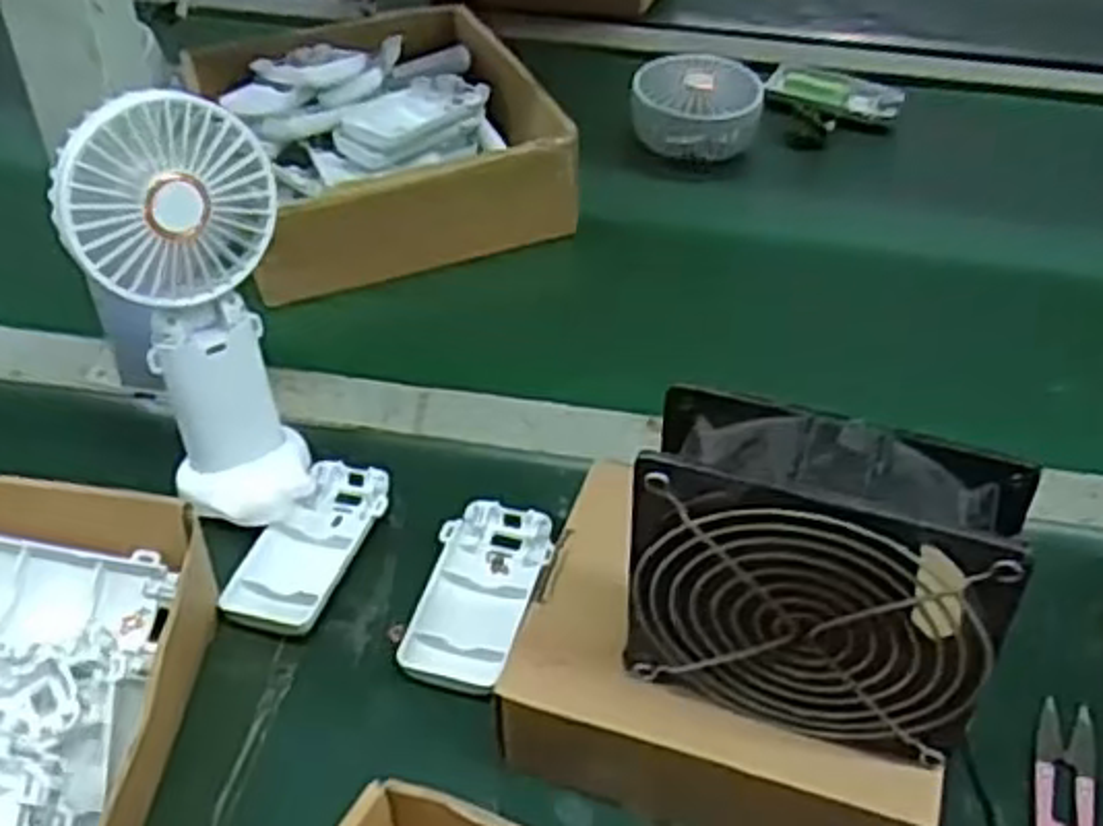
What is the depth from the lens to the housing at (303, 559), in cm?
53.5
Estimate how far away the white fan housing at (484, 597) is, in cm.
52.1
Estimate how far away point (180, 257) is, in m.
0.468
